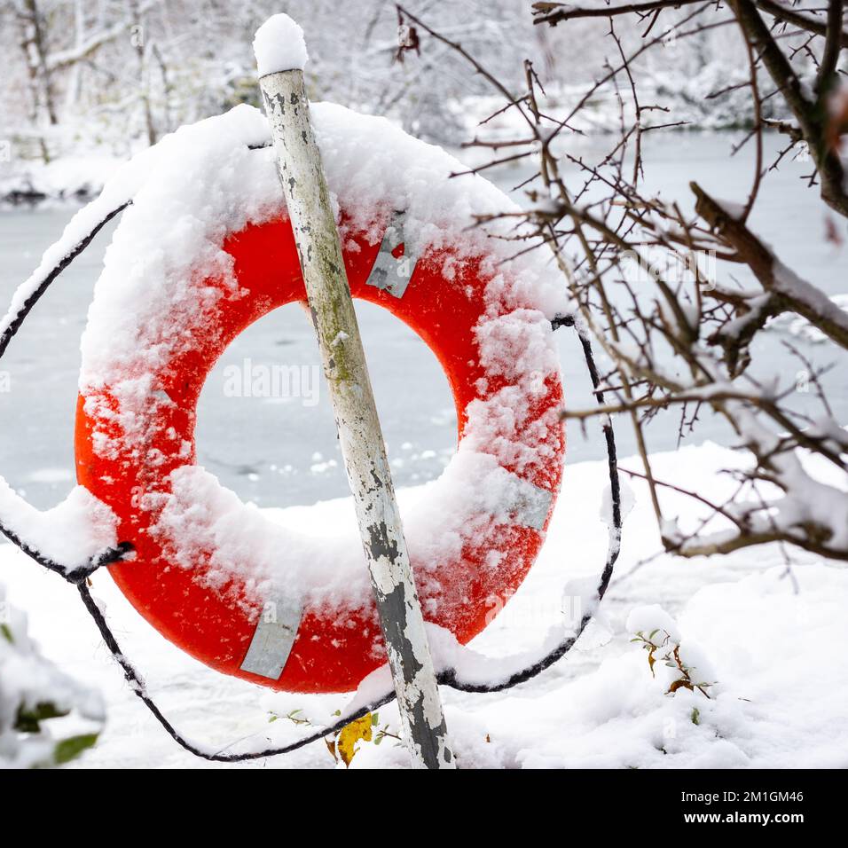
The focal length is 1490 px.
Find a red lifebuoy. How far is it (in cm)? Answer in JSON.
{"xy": [172, 434], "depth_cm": 203.3}
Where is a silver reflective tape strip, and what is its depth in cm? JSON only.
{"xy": [389, 263], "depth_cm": 210.1}
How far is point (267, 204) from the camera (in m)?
2.042
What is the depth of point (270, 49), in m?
1.962
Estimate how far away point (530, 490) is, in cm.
213.6
